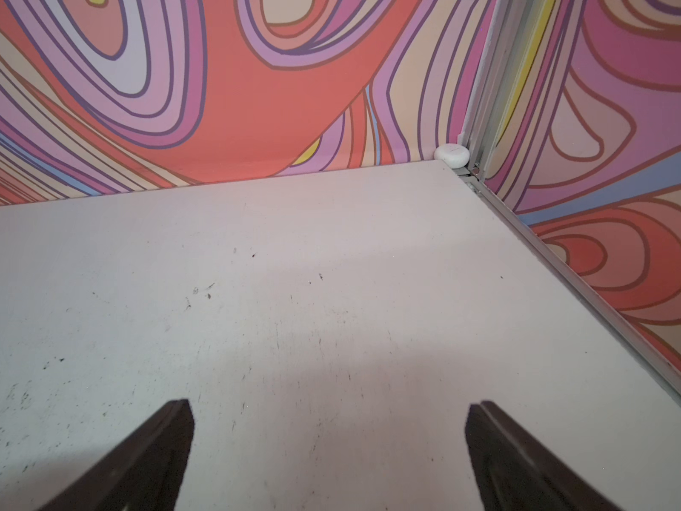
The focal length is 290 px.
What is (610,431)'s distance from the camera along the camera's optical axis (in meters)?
0.172

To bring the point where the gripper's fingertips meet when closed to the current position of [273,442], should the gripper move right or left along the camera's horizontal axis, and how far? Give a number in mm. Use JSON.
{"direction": "left", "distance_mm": 38}

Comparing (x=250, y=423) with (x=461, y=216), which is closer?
(x=250, y=423)

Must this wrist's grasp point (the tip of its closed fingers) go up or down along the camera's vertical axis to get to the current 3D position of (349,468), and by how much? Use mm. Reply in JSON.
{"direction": "down", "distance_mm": 59}

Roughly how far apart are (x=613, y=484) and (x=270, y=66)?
17.28 inches

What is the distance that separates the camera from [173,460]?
8.5 cm

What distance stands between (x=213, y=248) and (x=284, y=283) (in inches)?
3.51

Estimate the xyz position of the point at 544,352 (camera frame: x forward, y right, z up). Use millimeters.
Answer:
(208, 146, -65)

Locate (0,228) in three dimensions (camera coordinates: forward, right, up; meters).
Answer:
(0.312, -0.382, 0.029)

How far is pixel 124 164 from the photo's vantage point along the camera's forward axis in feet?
1.236

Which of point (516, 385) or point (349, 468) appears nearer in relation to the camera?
point (349, 468)

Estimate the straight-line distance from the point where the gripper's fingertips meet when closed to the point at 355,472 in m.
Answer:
0.087

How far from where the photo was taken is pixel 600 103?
0.276 m

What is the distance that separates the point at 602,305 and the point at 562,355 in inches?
4.12

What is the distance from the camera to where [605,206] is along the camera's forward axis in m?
0.280

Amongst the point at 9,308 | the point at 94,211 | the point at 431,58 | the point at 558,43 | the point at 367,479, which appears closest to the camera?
the point at 367,479

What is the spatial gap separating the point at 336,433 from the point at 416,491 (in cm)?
5.0

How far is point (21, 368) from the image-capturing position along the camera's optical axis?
0.197 metres

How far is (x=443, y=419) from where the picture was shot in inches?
6.91

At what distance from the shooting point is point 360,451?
16.4cm

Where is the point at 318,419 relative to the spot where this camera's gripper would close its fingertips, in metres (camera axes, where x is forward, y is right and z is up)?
(0.080, -0.012, -0.043)

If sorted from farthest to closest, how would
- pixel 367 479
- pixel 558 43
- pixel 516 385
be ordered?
pixel 558 43 > pixel 516 385 > pixel 367 479

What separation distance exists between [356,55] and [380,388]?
1.150 feet

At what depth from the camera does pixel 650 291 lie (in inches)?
9.82

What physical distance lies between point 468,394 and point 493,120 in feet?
1.182

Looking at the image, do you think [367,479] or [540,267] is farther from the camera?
[540,267]

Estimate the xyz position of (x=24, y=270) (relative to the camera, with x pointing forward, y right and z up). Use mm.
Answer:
(266, -302, -13)
